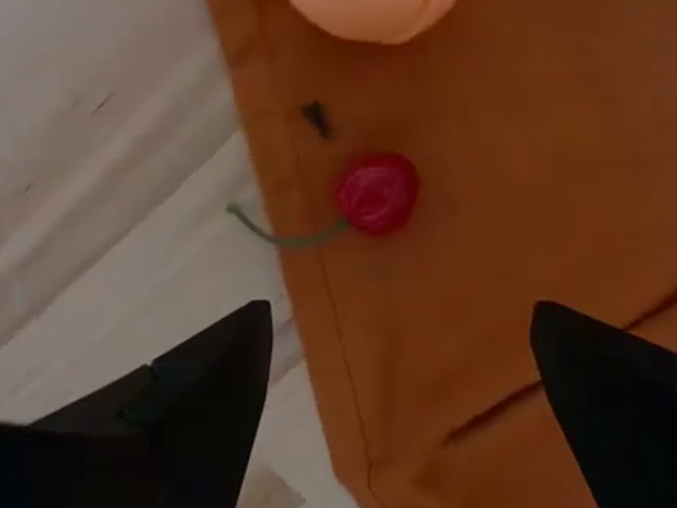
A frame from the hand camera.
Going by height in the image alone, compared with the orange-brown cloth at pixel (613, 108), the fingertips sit lower.
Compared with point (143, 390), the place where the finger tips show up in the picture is higher.
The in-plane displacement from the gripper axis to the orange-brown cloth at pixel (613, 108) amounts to 0.068 m right and 0.042 m up.
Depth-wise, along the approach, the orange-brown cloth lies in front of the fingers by 0.062 m.
